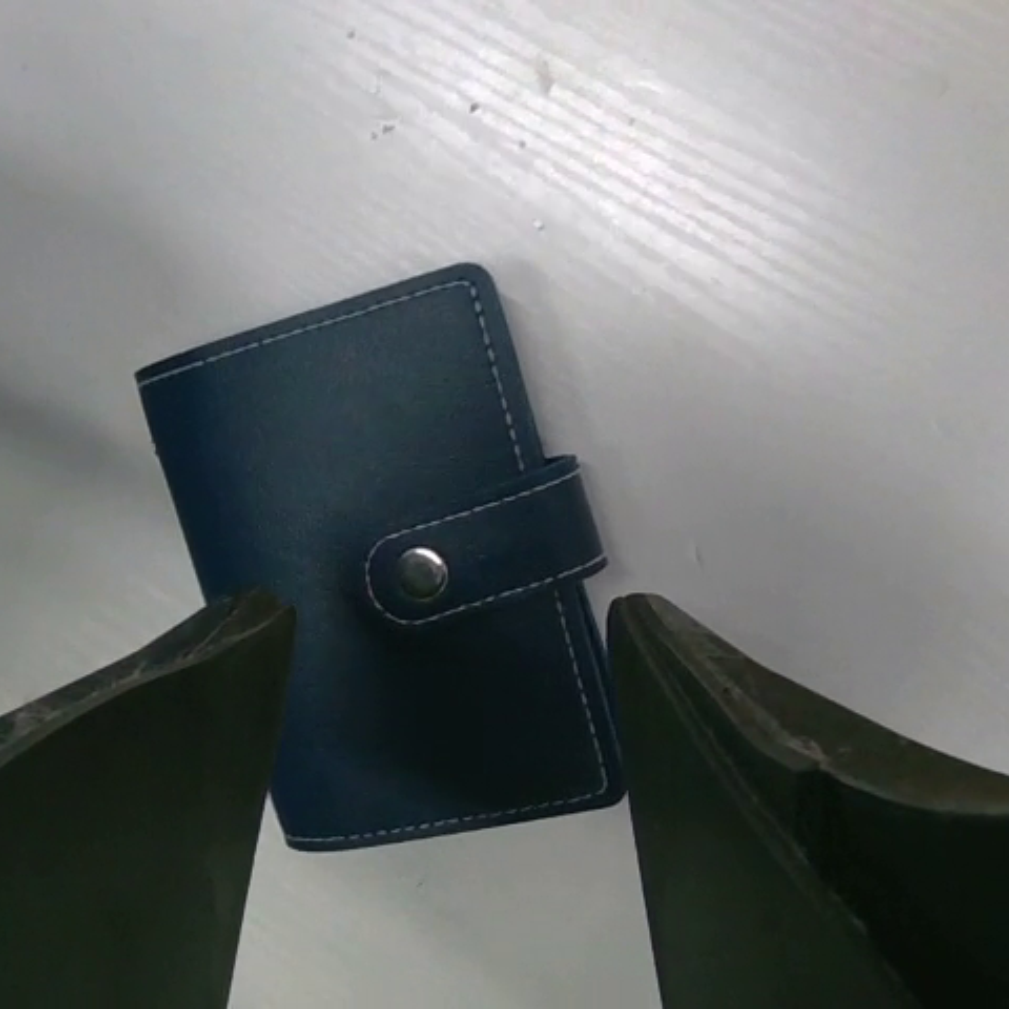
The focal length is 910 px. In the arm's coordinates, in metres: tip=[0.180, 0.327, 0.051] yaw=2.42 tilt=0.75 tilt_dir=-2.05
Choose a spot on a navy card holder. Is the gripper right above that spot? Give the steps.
Navy card holder: at (377, 499)
Spot straight below the gripper: (468, 584)
Error right in the picture ≈ -0.017 m
Error up in the picture ≈ 0.015 m
Picture right, in the arm's axes = (cos(yaw), sin(yaw)) = (cos(2.42), sin(2.42)) = (-0.751, 0.661)
Picture up, in the arm's axes = (-sin(yaw), cos(yaw)) = (-0.661, -0.751)
Move = error right * picture right + error up * picture up = -0.017 * (-0.751, 0.661) + 0.015 * (-0.661, -0.751) = (0.003, -0.023) m
Goal = tip + move = (0.180, 0.327) + (0.003, -0.023) = (0.183, 0.304) m
Distance to move = sqrt(0.003^2 + (-0.023)^2) = 0.023 m
Lined up (within 0.02 m)? 0.023 >= 0.02, so no
